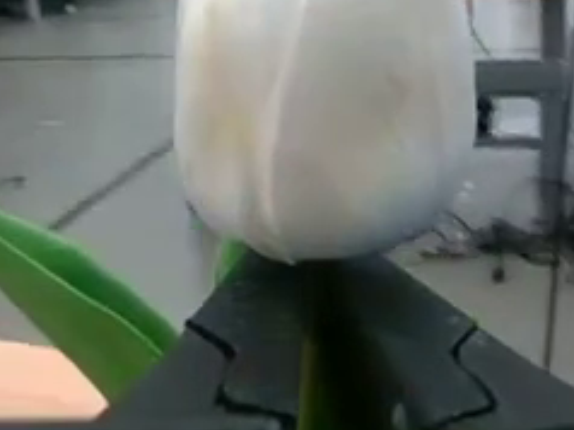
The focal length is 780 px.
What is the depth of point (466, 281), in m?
2.305
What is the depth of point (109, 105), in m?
4.541
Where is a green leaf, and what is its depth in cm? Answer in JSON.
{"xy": [80, 305], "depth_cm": 11.2}
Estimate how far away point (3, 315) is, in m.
2.428
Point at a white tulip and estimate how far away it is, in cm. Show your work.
Pixel: (326, 64)
Edge pixels: (179, 51), (469, 51)
Size in pixels = 469 - 179 = 290 px
Real size ≈ 3.4 cm
Distance from the camera = focal length × real size / size in pixels = 780 × 3.4 / 290 = 9.1 cm
